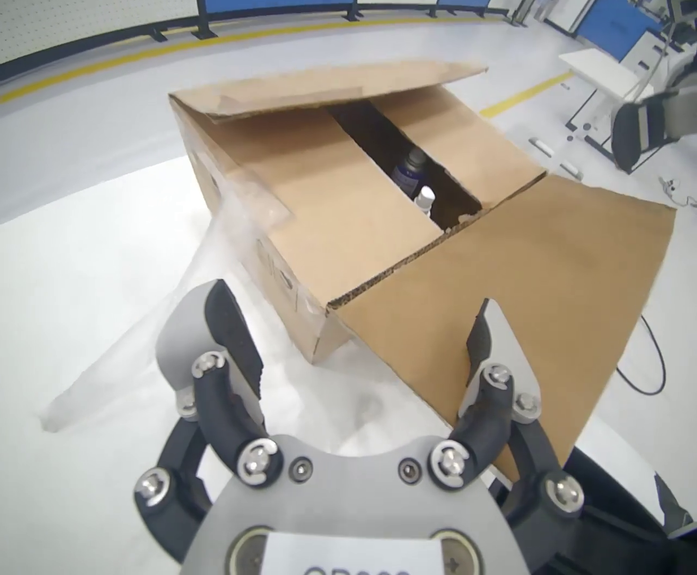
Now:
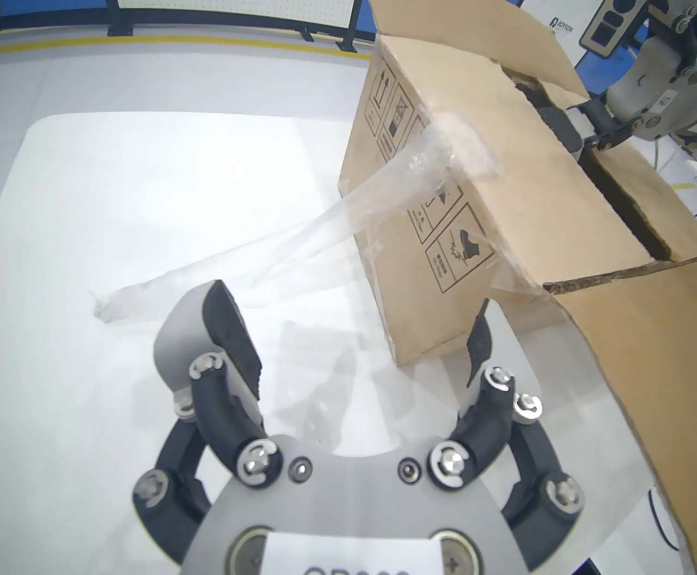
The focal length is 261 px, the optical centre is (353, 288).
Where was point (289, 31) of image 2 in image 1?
[139, 38]
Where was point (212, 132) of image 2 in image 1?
[75, 215]
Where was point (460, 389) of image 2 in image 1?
[370, 359]
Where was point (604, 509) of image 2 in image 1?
hidden
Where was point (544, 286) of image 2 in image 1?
[329, 305]
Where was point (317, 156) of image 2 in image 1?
[187, 197]
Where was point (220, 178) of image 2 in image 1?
[99, 260]
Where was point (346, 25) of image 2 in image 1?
[196, 12]
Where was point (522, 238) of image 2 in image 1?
[310, 269]
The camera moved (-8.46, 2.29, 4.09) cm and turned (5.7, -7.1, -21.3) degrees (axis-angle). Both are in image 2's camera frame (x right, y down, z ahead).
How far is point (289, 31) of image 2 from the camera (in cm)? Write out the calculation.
Same point in image 1: (139, 38)
Lens distortion: too large to triangulate
Depth ≈ 171.6 cm
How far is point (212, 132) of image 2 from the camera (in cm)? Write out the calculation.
Same point in image 1: (75, 215)
Lens distortion: too large to triangulate
Depth ≈ 32.4 cm
